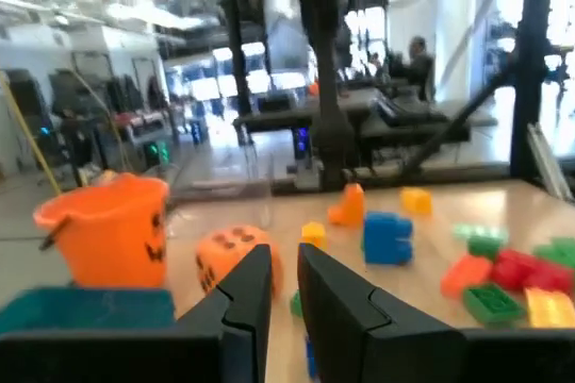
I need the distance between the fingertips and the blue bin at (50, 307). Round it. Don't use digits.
Thirty-eight centimetres.
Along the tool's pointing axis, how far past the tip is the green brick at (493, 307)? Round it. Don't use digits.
Sixteen centimetres.
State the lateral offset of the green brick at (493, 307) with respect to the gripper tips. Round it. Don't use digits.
Twenty-one centimetres to the right.
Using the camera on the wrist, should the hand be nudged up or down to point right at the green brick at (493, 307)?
Down.
